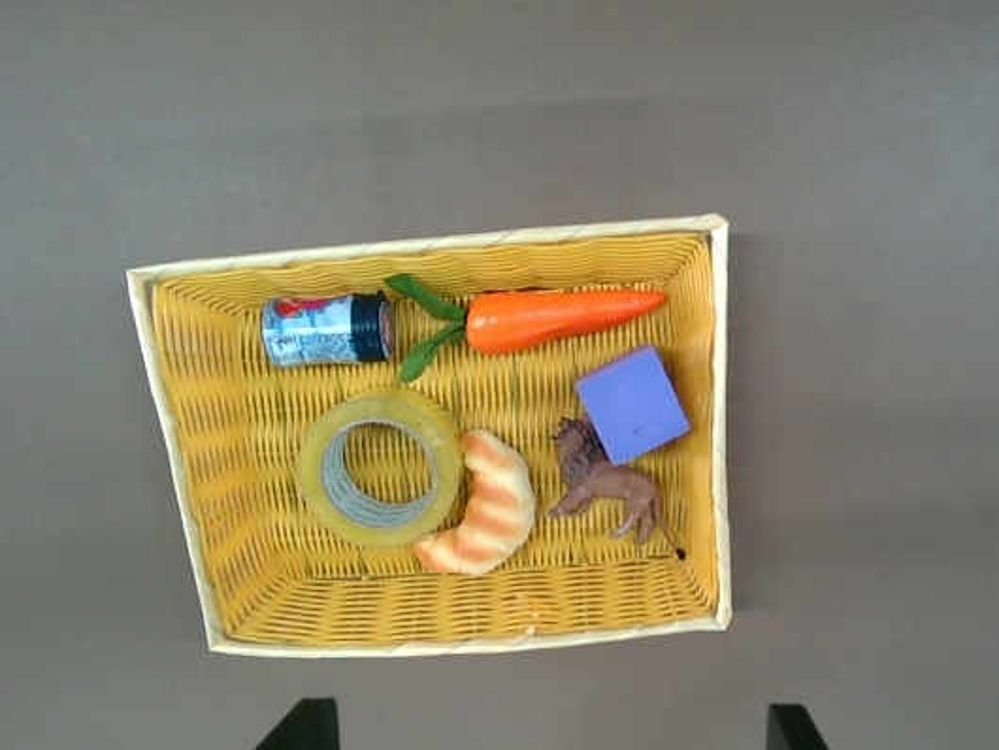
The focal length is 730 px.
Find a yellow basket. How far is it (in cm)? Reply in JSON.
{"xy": [287, 588], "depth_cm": 58.1}
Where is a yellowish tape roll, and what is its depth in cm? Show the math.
Pixel: (362, 519)
Endpoints: (296, 466), (460, 466)
Apparent size = 460 − 296 = 164 px
Real size ≈ 11.5 cm
Depth = focal length × real size / apparent size = 730 × 11.5 / 164 = 51.2 cm
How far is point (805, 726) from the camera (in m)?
0.14
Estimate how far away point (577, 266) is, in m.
0.50
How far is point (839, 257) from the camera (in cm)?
53.7
